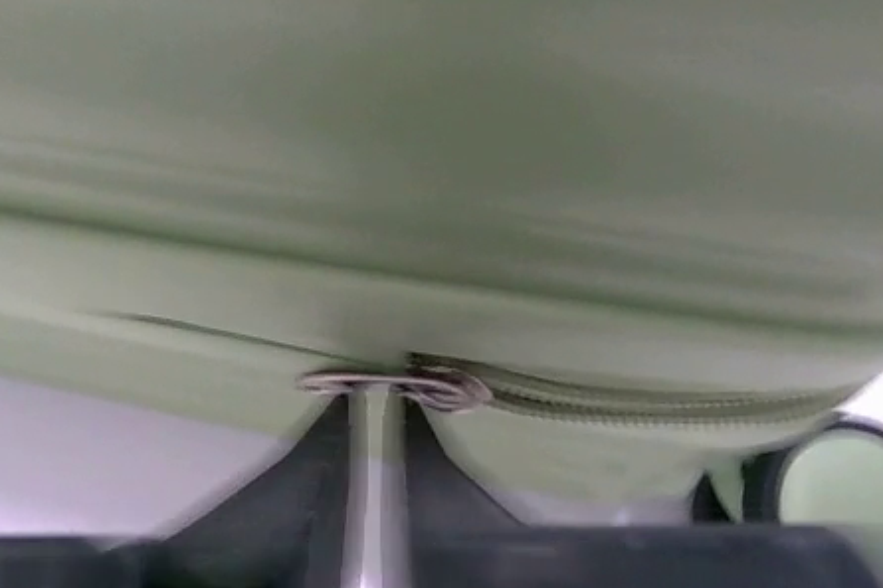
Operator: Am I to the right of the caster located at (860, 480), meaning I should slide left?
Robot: No.
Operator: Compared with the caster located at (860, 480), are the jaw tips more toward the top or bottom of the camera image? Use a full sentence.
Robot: The jaw tips are closer to the top edge than the caster located at (860, 480).
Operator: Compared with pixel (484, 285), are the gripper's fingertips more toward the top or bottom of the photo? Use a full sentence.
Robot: The gripper's fingertips are nearer the bottom of the photo than pixel (484, 285).
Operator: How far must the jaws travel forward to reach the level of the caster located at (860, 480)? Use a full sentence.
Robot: Looking down the gripper's axis, the fingertips are behind the caster located at (860, 480) by 21 mm.
